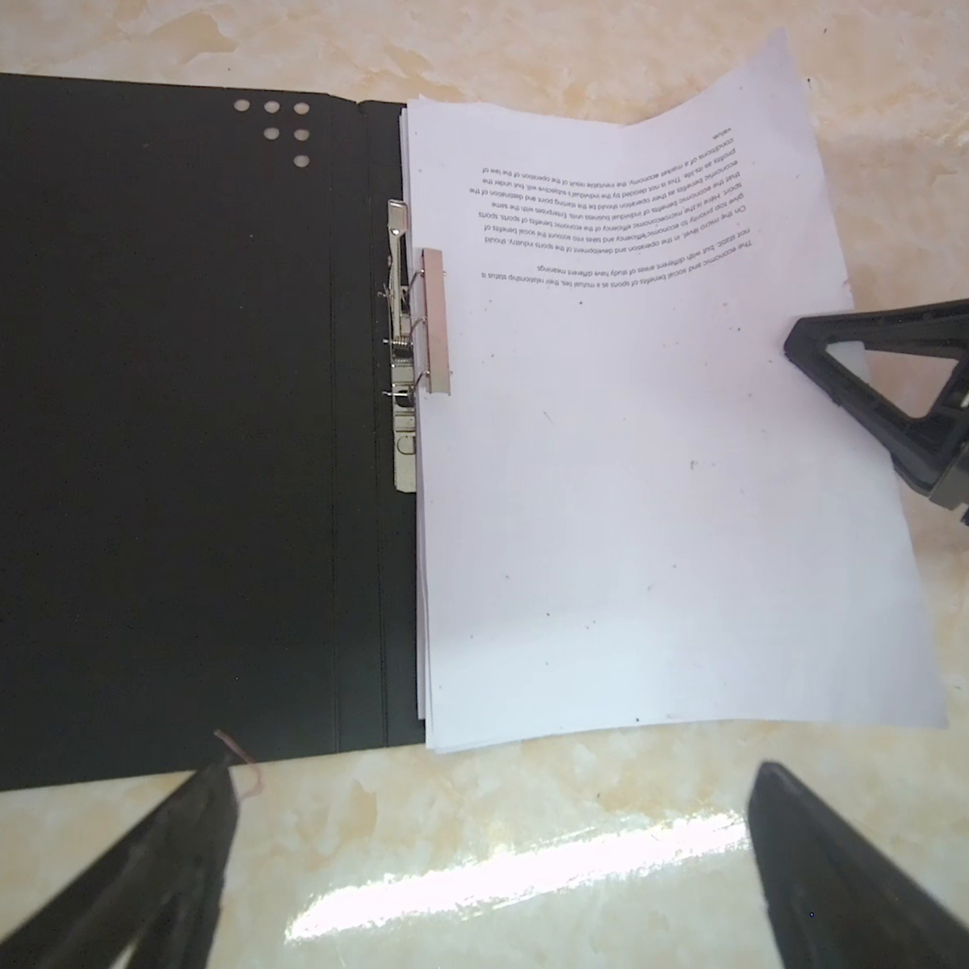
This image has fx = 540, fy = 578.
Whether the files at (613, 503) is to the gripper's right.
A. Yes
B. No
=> A
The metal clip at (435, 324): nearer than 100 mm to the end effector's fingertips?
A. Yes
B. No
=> B
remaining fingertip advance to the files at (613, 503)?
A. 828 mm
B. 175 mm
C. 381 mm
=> B
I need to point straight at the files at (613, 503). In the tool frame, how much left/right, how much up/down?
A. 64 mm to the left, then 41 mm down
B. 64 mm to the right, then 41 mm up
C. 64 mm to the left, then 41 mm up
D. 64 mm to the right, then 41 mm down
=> D
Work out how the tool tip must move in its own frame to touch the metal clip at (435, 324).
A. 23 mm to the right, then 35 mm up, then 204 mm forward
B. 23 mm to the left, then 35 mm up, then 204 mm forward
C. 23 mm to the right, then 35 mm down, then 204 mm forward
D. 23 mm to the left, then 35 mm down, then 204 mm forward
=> B
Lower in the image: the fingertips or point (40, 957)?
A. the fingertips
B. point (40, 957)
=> B
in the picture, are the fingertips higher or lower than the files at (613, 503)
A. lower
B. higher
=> A
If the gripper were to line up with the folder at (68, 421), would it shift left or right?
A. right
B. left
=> B
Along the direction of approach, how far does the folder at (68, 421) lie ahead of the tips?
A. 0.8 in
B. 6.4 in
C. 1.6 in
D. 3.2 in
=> B
